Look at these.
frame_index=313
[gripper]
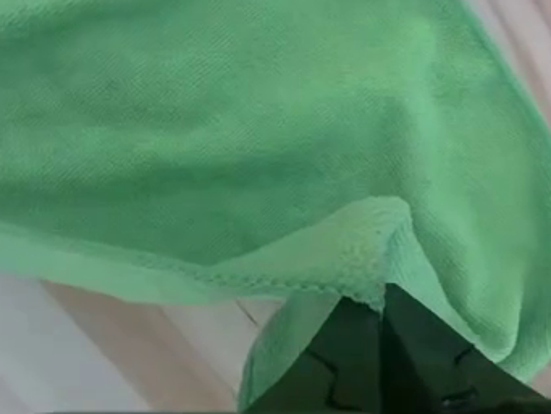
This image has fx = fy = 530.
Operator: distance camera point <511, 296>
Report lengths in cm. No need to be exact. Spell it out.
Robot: Twenty-five centimetres
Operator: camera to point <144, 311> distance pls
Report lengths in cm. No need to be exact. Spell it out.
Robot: Twenty-five centimetres
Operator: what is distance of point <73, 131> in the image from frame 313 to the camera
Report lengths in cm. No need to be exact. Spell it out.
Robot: Twenty-three centimetres
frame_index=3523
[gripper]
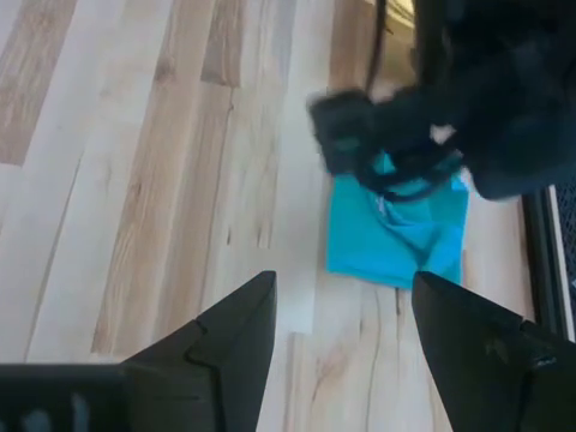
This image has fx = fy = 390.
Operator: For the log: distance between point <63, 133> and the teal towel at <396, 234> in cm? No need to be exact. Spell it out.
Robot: Thirty-two centimetres
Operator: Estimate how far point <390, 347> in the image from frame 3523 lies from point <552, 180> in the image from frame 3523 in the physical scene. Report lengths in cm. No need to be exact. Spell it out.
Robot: Twenty-three centimetres
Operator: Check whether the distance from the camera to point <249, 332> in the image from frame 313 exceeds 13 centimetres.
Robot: Yes
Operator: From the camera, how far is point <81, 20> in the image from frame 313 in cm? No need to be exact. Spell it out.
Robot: Twenty-two centimetres
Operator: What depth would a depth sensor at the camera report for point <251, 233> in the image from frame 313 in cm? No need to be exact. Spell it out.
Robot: Twenty-four centimetres
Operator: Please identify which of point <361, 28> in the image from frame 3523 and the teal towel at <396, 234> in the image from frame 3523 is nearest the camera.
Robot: The teal towel at <396, 234> in the image from frame 3523
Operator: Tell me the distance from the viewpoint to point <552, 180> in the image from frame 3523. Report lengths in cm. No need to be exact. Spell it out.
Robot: Sixteen centimetres
